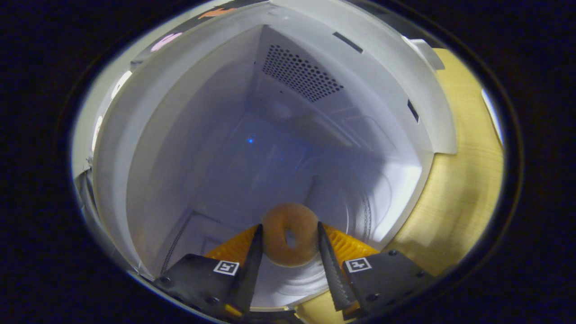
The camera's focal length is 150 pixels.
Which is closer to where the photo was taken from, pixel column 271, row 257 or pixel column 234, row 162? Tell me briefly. Pixel column 271, row 257 is nearer.
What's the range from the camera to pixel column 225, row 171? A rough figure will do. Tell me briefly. Maybe 23 centimeters.
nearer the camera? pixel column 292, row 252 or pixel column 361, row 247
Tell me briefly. Pixel column 361, row 247 is closest.
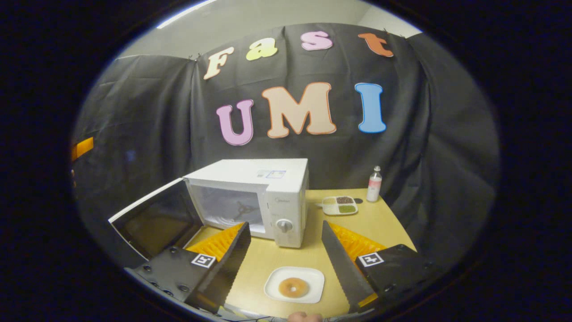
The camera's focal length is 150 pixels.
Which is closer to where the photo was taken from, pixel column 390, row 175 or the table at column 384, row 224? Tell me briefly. The table at column 384, row 224 is nearer.
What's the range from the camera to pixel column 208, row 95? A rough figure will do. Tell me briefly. Maybe 76 centimeters.
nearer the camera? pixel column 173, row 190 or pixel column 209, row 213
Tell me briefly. Pixel column 173, row 190 is closest.
